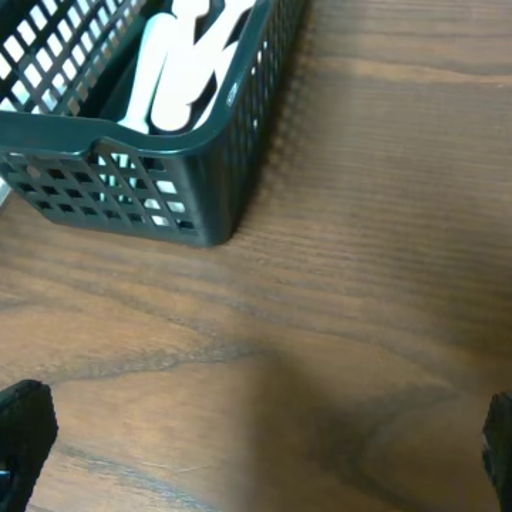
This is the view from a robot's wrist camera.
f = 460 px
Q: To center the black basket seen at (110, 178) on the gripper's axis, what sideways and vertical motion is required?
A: left 61 mm; up 23 mm
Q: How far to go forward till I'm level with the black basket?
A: 103 mm
